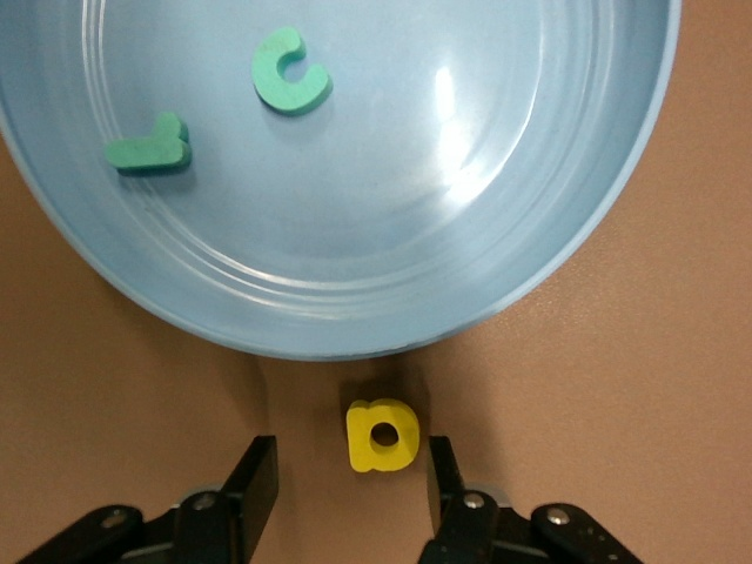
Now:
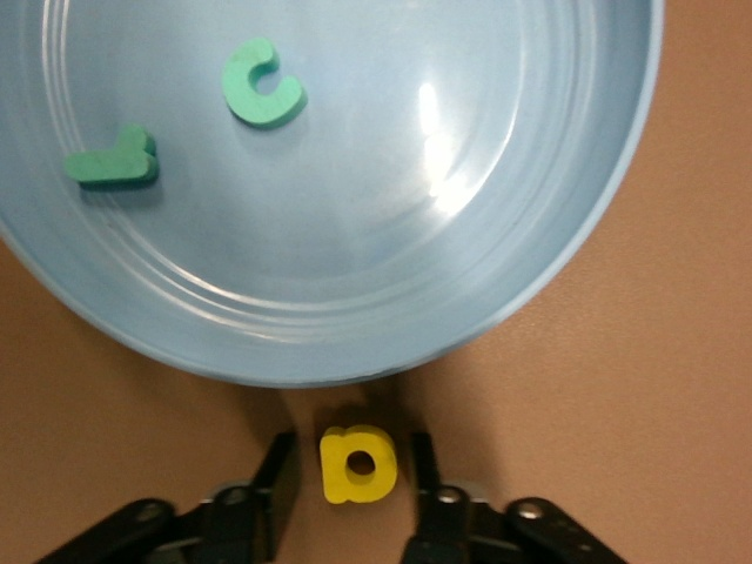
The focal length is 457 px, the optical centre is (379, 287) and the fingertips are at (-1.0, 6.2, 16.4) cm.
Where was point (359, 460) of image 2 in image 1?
[383, 432]
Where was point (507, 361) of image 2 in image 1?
[524, 337]
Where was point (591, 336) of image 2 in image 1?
[607, 314]
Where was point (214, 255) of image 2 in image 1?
[244, 237]
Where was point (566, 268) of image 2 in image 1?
[582, 248]
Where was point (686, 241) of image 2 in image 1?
[701, 221]
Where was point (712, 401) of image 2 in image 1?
[725, 377]
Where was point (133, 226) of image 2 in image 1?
[168, 209]
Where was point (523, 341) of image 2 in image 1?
[540, 318]
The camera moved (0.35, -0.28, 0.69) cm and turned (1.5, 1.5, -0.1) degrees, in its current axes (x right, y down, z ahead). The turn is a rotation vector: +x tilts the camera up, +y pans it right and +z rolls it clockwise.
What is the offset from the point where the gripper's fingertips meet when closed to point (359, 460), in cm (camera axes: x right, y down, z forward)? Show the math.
In image 1: (383, 432)
Lens distortion: small
Without the rotation = (383, 432) rotated by (-1.5, -1.5, 0.1) degrees = (371, 445)
Disparity in y = 445 - 460 = -15 px
Pixels from centre = 445 - 287 = 158 px
Depth = (focal length * move down - pixels from centre * move ahead) / disparity = (457 * (-0.28) - 158 * 0.69) / (-15) = (-127.96 - 109.02) / (-15) = -236.98 / (-15) = 15.8 cm
Right of the camera = (x - centre x) * depth / focal length = (359 - 379) * 15.8 / 457 = -0.7 cm
Down from the camera = (y - centre y) * depth / focal length = (460 - 287) * 15.8 / 457 = 6.0 cm
From the fingertips = (right, down, depth) - fingertips = (-0.7, 6.0, 15.8) - (-1.0, 6.2, 16.4) = (0.3, -0.2, -0.6) cm
Between the fingers? yes
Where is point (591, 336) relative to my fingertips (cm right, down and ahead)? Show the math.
In image 1: (607, 314)
Lens distortion: small
Without the rotation = (607, 314) rotated by (-1.5, -1.5, 0.1) degrees = (593, 326)
Disparity in y = 326 - 336 = -10 px
Pixels from centre = 326 - 287 = 39 px
Depth = (focal length * move down - pixels from centre * move ahead) / disparity = (457 * (-0.28) - 39 * 0.69) / (-10) = (-127.96 - 26.91) / (-10) = -154.87 / (-10) = 15.5 cm
Right of the camera = (x - centre x) * depth / focal length = (591 - 379) * 15.5 / 457 = 7.2 cm
Down from the camera = (y - centre y) * depth / focal length = (336 - 287) * 15.5 / 457 = 1.7 cm
From the fingertips = (right, down, depth) - fingertips = (7.2, 1.7, 15.5) - (-1.0, 6.2, 16.4) = (8.2, -4.5, -0.9) cm
Between the fingers? no
